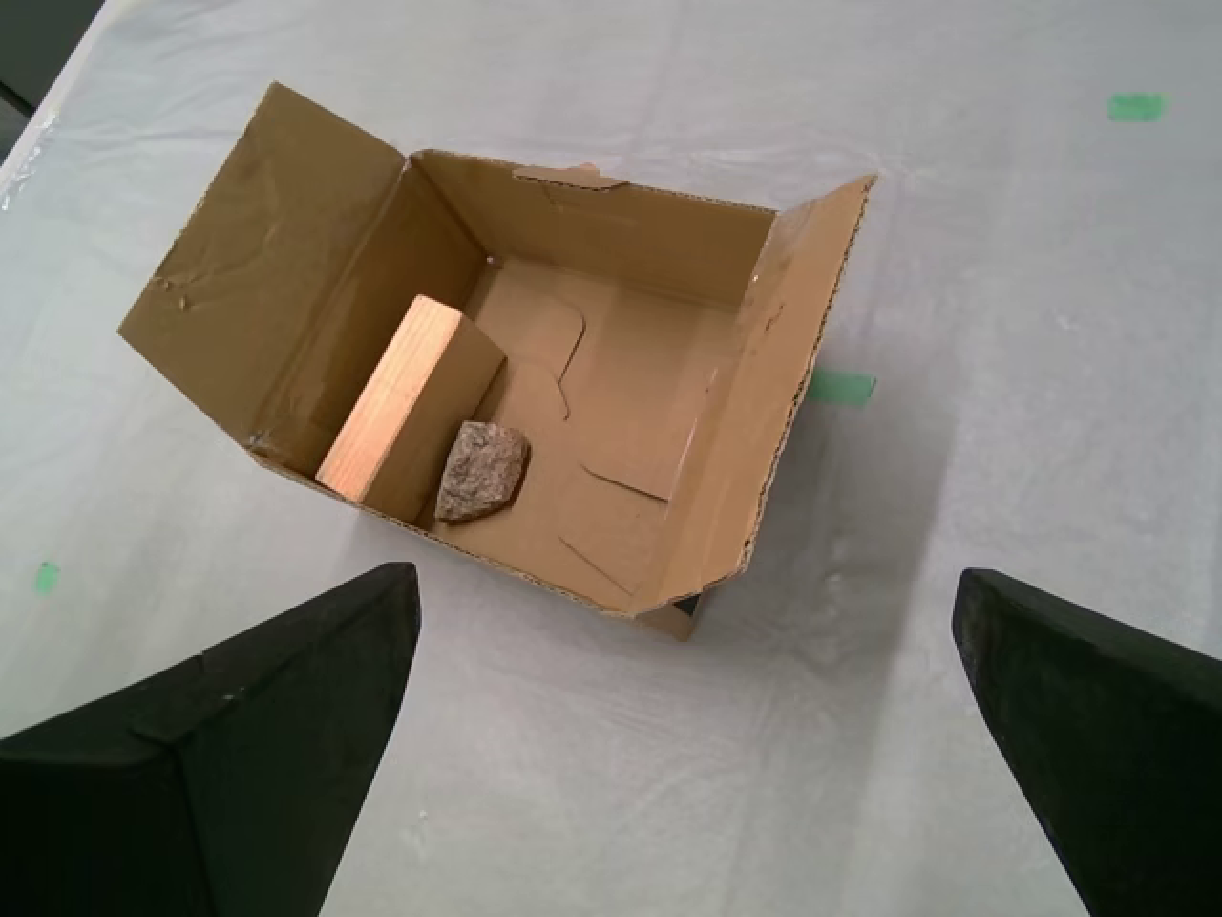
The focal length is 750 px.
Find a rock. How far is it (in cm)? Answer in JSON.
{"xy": [485, 463], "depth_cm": 44.0}
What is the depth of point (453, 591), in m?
0.444
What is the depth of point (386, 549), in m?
0.468
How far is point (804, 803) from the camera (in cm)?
35.5
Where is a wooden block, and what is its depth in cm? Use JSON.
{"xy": [430, 381], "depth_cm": 42.6}
